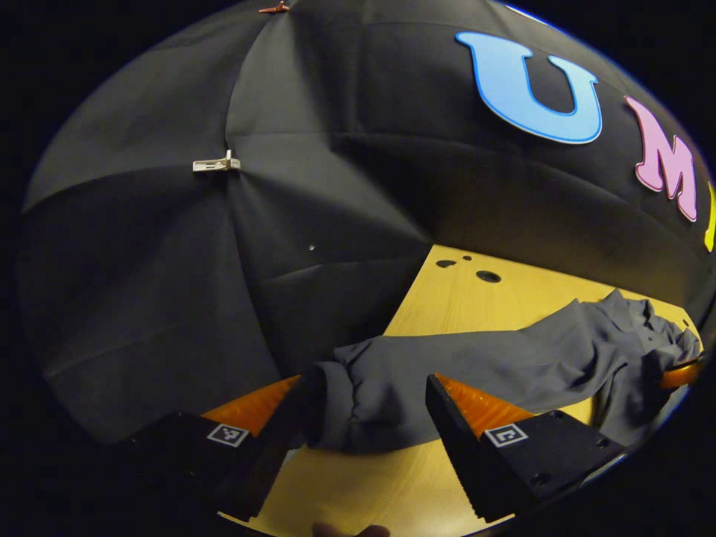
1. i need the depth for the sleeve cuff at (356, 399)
17.6 cm
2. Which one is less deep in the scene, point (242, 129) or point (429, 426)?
point (429, 426)
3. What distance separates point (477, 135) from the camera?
35.3 cm
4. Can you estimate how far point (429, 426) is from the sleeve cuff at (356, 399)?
6.9 cm
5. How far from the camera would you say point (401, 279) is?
62.6 cm
